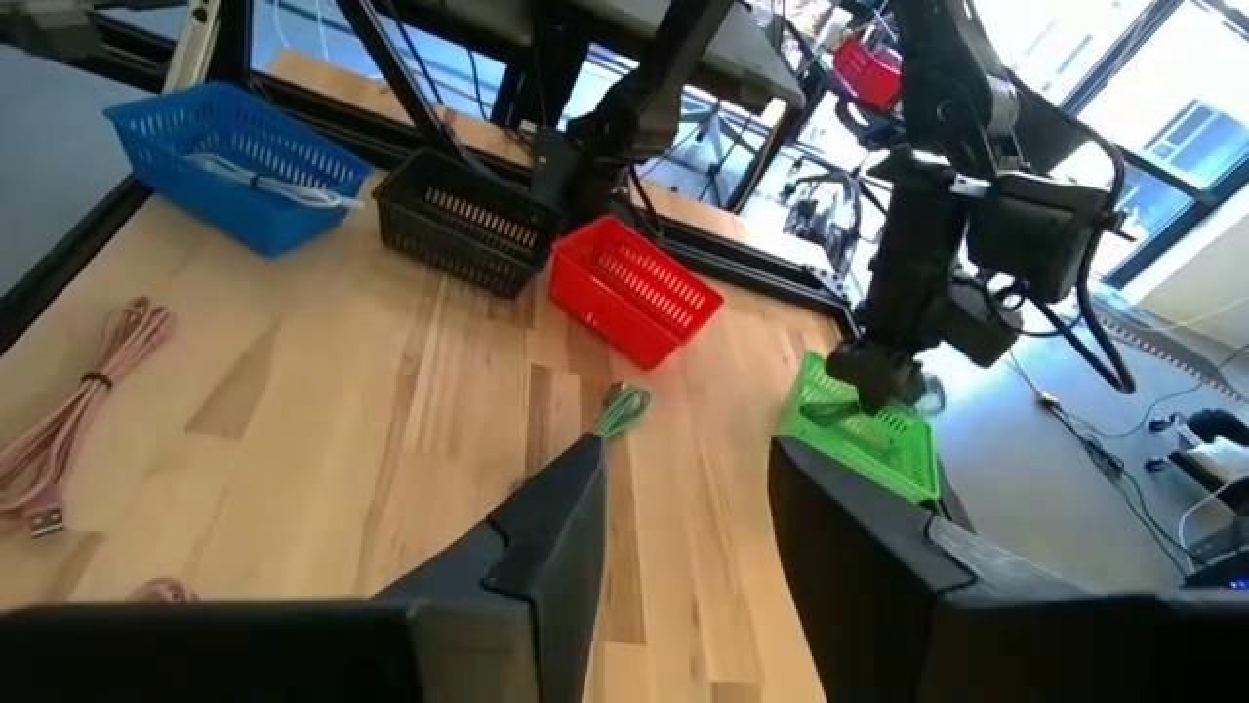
If you push the black basket @ [432, 192] toward the centre of the photo, on which side of it are you, left or right?
left

Suppose the photo fades out column by column, beginning on the left. Is the green basket @ [900, 436] gone before the middle of the picture?
no

